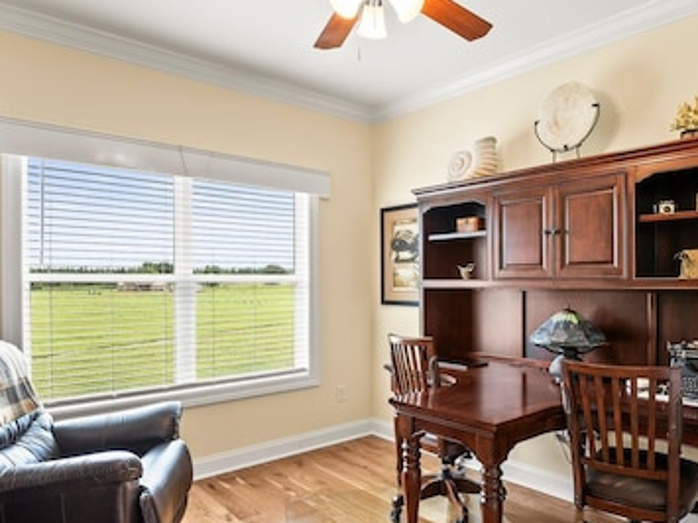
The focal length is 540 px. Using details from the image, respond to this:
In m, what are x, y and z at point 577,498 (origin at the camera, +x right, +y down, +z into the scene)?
(0.94, 0.98, 2.08)

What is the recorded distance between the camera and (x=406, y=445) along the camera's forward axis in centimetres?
244

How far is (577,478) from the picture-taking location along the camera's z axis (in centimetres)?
204

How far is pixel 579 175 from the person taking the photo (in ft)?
8.81

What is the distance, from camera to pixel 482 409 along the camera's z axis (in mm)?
2252

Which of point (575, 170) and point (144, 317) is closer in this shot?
point (575, 170)

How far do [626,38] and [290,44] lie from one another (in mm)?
1950

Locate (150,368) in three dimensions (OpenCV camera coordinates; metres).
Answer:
(-1.23, 0.69, 3.64)

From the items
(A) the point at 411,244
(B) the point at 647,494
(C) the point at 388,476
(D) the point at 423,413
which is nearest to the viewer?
(B) the point at 647,494

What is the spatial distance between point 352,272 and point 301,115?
4.20ft

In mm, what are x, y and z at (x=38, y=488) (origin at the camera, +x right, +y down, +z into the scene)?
(-1090, 820, 2087)

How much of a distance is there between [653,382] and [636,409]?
0.12m

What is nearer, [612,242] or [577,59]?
[612,242]

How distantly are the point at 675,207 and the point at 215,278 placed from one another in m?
2.89

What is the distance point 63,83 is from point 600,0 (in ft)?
9.70

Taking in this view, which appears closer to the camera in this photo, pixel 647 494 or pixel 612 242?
pixel 647 494

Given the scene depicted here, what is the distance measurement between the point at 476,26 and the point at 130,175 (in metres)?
2.31

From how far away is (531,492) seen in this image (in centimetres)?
318

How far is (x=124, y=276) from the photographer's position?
357cm

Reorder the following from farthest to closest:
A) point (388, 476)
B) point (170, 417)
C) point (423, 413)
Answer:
point (388, 476) > point (170, 417) > point (423, 413)

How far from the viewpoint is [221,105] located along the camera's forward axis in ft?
12.7

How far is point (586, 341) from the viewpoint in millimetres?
2695

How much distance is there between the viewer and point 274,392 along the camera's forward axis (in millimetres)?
4051
